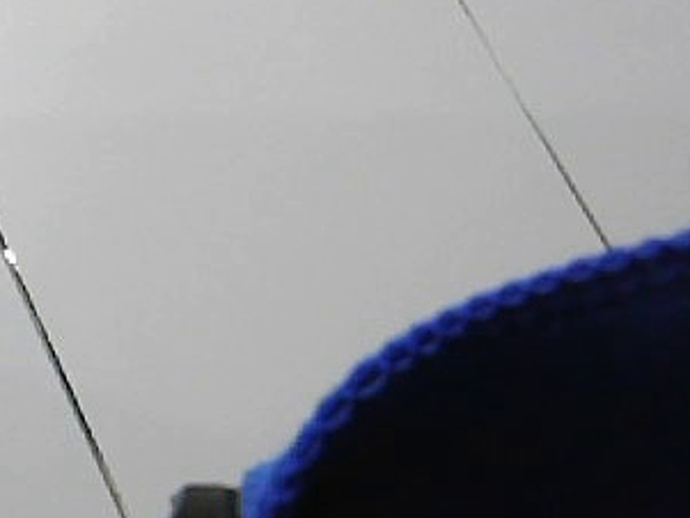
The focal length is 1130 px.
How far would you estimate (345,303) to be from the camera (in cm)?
81.5

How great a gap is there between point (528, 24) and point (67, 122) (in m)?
0.360

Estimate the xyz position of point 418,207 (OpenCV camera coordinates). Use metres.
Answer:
(0.053, -0.038, 0.839)

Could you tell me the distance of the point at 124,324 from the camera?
789 mm

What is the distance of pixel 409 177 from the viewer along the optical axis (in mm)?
843

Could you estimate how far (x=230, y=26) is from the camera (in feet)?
2.806

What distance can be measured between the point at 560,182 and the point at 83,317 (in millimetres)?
364

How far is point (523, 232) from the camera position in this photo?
846mm

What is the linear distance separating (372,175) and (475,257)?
0.096m

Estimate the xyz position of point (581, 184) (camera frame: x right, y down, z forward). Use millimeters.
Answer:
(174, -55, 862)

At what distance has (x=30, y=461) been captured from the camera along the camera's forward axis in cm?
75.6

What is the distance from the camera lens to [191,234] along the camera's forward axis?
811 mm

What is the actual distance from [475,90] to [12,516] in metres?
0.457

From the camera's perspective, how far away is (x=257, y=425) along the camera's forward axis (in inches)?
30.95

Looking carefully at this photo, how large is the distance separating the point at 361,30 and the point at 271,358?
0.262m

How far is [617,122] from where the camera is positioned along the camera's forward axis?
34.56 inches

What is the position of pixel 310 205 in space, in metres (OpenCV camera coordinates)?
(-0.025, -0.040, 0.829)

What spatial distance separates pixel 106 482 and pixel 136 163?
23.0 centimetres
